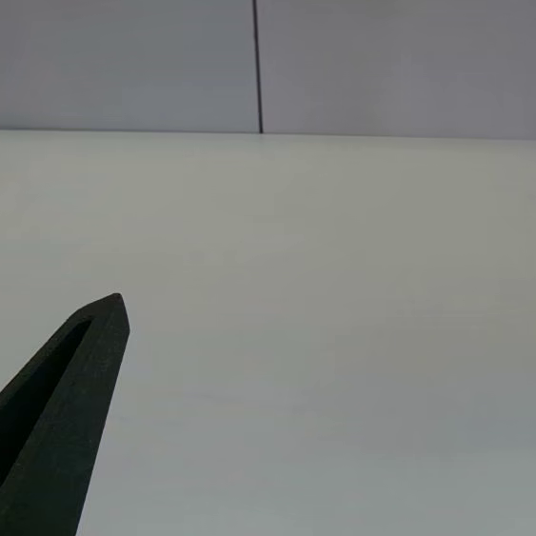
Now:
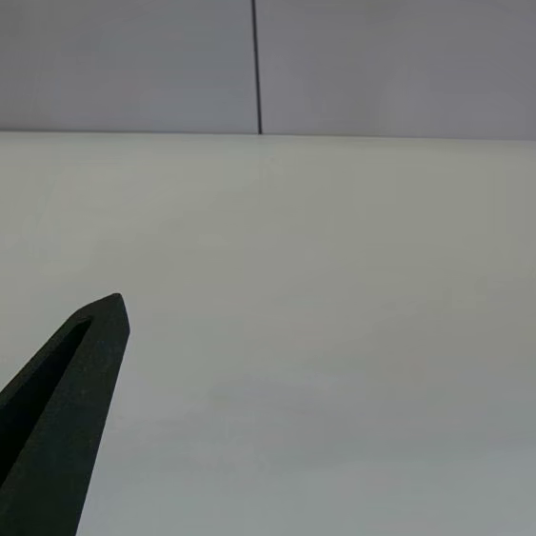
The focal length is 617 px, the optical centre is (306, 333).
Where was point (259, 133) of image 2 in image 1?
[260, 132]
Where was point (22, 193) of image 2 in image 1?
[22, 192]
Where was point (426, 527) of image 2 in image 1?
[425, 528]
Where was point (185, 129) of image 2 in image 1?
[185, 128]
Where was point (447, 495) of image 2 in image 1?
[447, 496]
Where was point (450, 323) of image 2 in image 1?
[450, 323]
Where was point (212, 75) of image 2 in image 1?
[212, 74]
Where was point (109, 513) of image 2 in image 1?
[108, 513]
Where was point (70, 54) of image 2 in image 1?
[70, 53]
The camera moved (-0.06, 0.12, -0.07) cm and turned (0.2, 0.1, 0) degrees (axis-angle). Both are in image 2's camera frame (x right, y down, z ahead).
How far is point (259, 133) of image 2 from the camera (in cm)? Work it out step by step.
Same point in image 1: (260, 132)
Lens distortion: small
With the camera's turn undone = (260, 132) rotated by (-0.2, -0.1, 0) degrees = (259, 134)
Parallax in y = 134 − 133 = 1 px, too small to triangulate
Depth by eye ≈ 76.6 cm
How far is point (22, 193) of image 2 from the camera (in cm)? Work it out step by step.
Same point in image 1: (22, 192)
Lens distortion: small
With the camera's turn undone = (22, 192) rotated by (-0.2, -0.1, 0) degrees = (21, 194)
Parallax in x = 21 − 22 = -1 px, too small to triangulate
Depth by eye ≈ 65.9 cm
